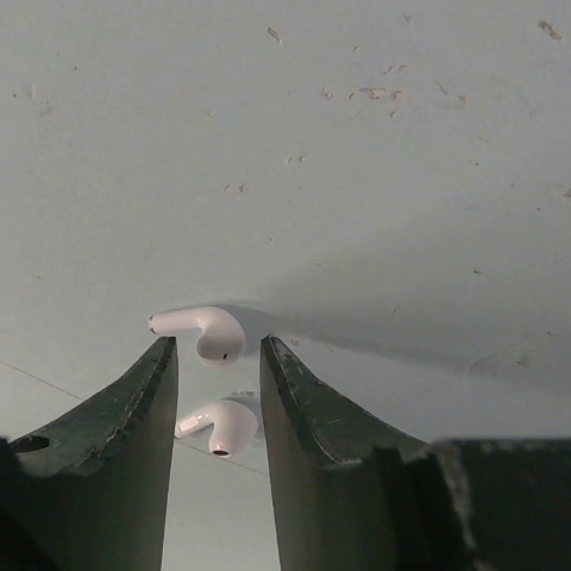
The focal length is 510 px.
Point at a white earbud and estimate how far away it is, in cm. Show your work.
Location: (224, 338)
Edge pixels: (173, 311), (242, 354)
Size in pixels = √((242 − 173)² + (354 − 311)²) = 81 px
Physical size ≈ 2.6 cm
Distance from the camera = focal length × physical size / size in pixels = 510 × 2.6 / 81 = 16.4 cm
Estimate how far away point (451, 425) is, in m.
0.157
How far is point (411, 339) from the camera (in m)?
0.150
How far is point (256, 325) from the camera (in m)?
0.160
